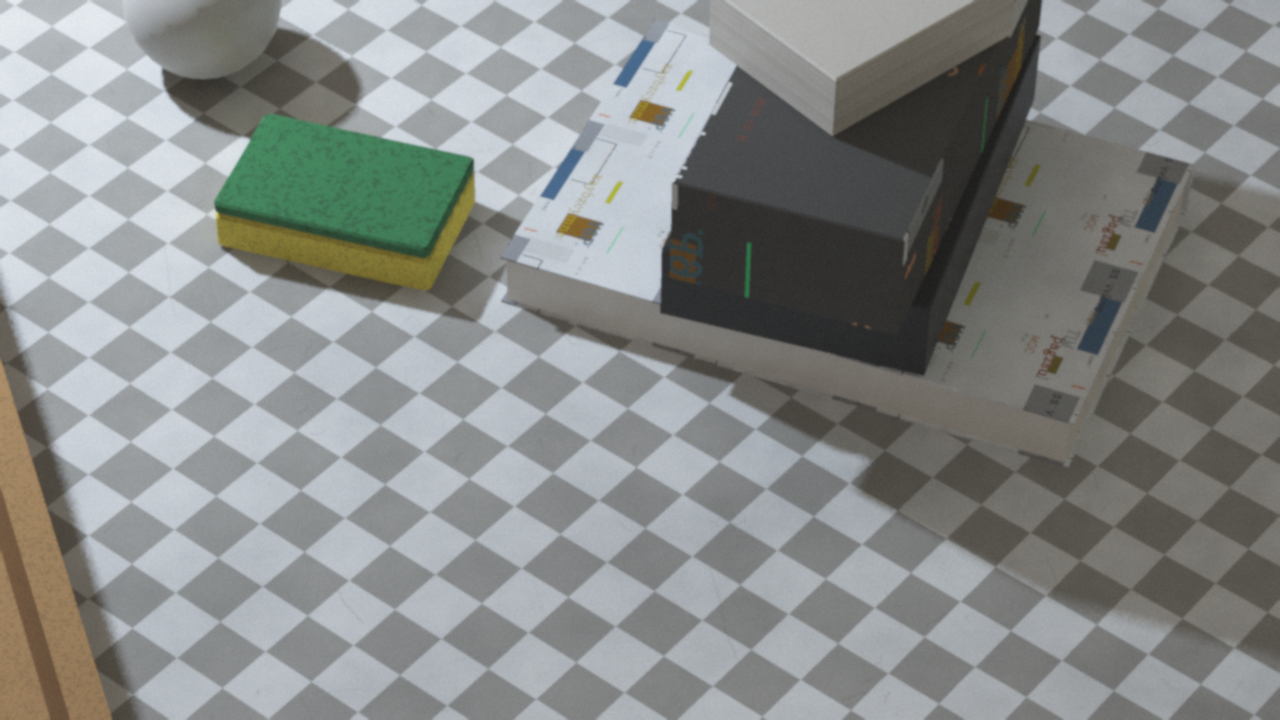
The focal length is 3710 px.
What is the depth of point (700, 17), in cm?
160.8
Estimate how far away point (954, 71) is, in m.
1.413
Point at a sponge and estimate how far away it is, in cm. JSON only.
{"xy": [346, 201], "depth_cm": 148.3}
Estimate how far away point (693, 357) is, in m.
1.455
